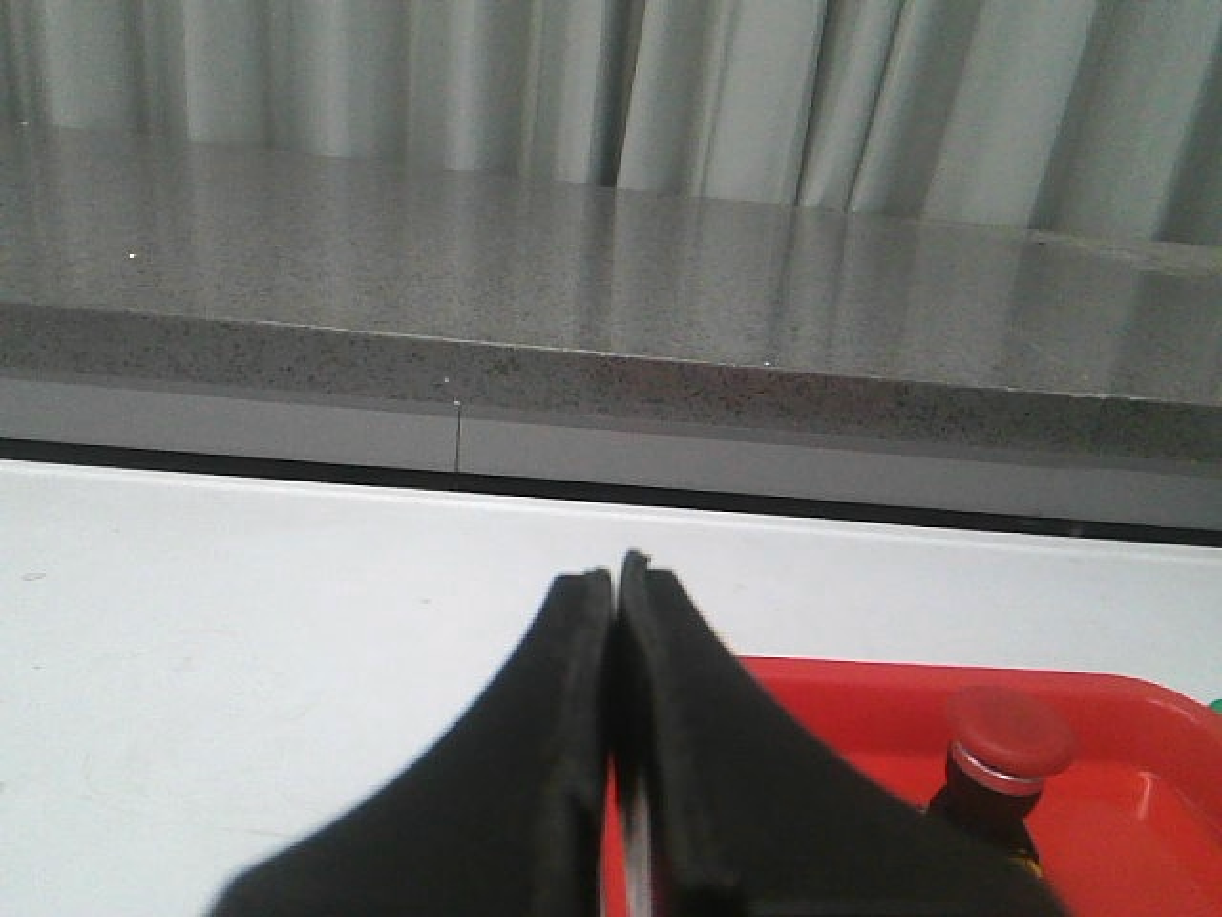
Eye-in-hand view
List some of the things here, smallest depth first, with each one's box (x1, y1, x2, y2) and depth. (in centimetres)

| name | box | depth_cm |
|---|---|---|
| bottle with red cap | [928, 686, 1075, 875] | 26.9 |
| red tray | [603, 659, 1222, 917] | 37.0 |

